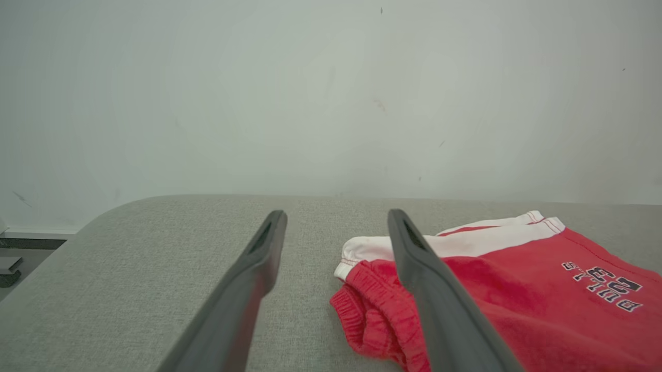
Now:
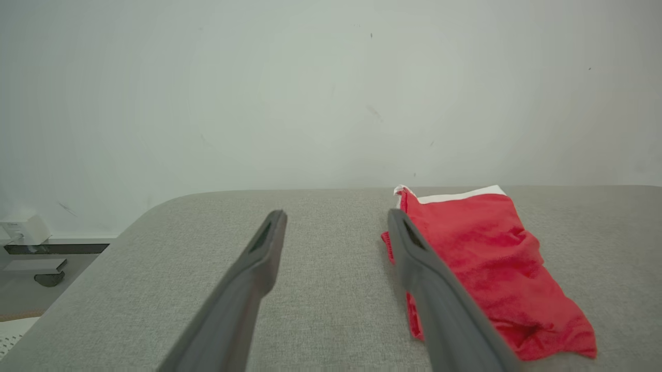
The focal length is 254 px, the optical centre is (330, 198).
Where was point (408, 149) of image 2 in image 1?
[413, 152]
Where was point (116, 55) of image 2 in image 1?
[72, 22]
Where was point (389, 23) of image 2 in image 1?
[402, 1]
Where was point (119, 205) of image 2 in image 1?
[81, 199]
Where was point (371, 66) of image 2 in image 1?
[378, 52]
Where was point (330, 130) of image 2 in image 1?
[325, 125]
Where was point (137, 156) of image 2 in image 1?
[100, 145]
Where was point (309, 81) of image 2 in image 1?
[303, 66]
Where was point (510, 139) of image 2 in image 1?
[527, 147]
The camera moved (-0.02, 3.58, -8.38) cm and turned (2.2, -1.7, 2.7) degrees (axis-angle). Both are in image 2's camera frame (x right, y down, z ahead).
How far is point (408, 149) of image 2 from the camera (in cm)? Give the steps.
Same point in image 1: (413, 152)
Lens distortion: small
With the camera's turn undone = (413, 152) rotated by (-2.2, 1.7, -2.7) degrees = (419, 158)
Disparity in x = 419 - 408 = 11 px
Pixels from centre = 419 - 330 = 89 px
Depth = (focal length * move right - pixels from centre * move ahead) / disparity = (254 * (-0.02) - 89 * (-8.38)) / 11 = (-5.08 - (-745.82)) / 11 = 740.74 / 11 = 67.3 cm
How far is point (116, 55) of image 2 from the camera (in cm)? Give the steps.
Same point in image 1: (72, 22)
Lens distortion: too large to triangulate
Estimated depth ~ 54.7 cm
